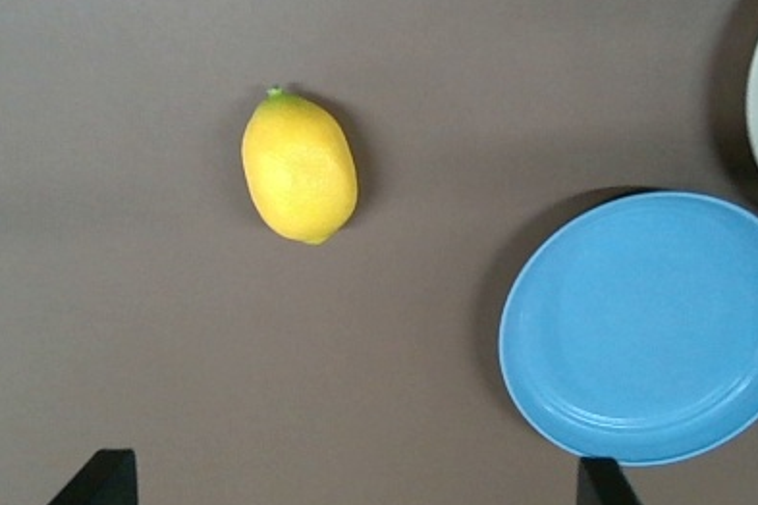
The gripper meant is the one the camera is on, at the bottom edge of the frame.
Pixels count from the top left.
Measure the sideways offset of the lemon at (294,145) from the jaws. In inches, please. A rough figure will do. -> 2 left
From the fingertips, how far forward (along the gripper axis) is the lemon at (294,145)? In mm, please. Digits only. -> 255
